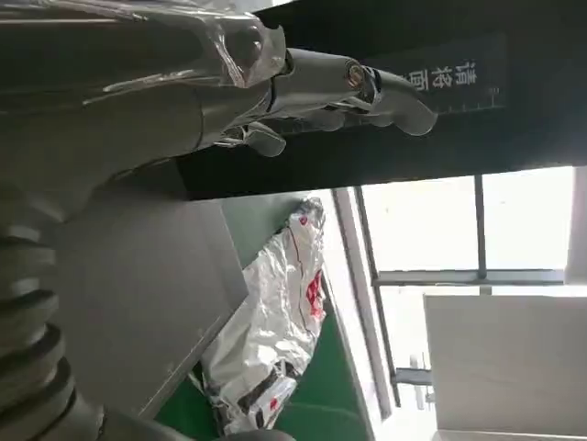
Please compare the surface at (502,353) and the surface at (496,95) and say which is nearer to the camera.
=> the surface at (496,95)
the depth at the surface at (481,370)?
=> 2826 mm
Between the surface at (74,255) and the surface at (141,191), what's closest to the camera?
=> the surface at (74,255)
